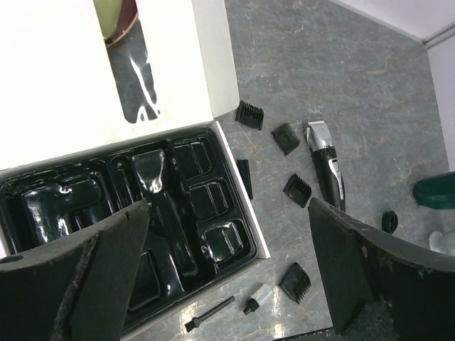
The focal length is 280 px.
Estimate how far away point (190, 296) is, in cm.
33.3
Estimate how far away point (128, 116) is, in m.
0.326
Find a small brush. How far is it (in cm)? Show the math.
Location: (210, 315)
Edge pixels: (186, 329), (232, 295)
Size in pixels = sqrt((232 - 186)^2 + (329 - 295)^2) = 57 px
Real size: about 7.8 cm
Distance from the camera = focal length * real size / size in pixels = 280 * 7.8 / 57 = 38.3 cm
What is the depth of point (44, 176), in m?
0.311
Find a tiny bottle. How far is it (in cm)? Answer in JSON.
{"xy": [258, 298], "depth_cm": 41.3}
